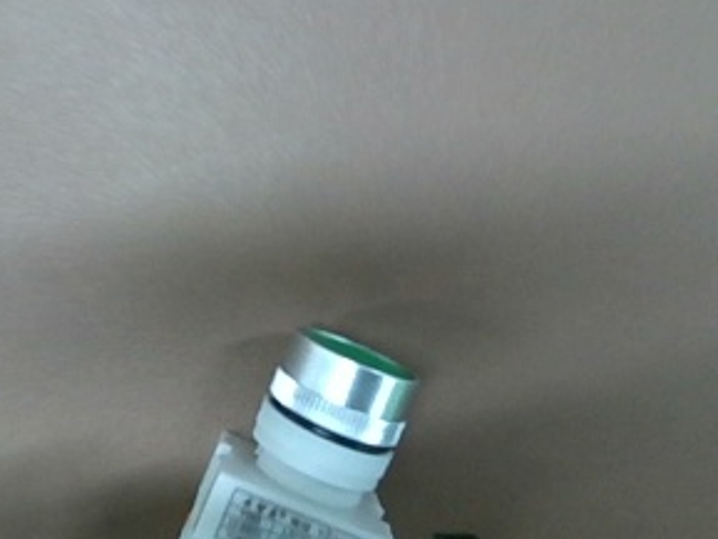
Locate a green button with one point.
(299, 525)
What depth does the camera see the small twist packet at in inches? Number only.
Not in this picture.
